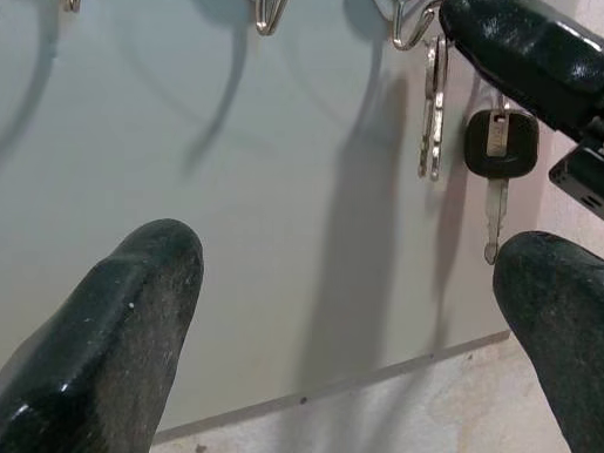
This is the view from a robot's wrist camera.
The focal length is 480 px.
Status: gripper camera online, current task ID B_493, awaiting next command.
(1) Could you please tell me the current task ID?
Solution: It is B_493.
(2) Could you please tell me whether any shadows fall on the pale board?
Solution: Yes, there are shadows on the pale board.
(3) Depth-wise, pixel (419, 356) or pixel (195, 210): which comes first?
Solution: Pixel (195, 210), I think.
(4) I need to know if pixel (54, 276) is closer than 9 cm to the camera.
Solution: no
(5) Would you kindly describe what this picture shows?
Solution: Dark gripper fingers are in front of a pale board with metal hooks, where some keys hang on the right side.
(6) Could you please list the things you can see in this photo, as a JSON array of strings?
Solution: ["black gripper fingers", "metal hooks", "keys", "pale board", "speckled wall or floor surface", "shadows"]
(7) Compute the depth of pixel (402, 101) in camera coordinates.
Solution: Roughly 20.9 cm.
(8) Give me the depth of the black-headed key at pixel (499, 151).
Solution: Somewhere near 22.0 cm.
